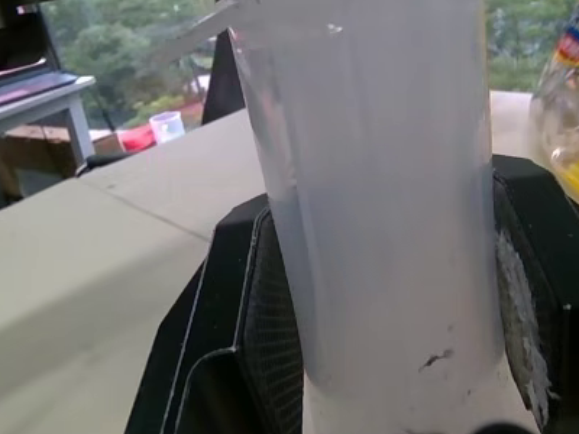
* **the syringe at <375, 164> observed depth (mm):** 72
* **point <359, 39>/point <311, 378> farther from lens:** point <311, 378>
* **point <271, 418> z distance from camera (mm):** 66
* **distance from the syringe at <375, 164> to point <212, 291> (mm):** 26
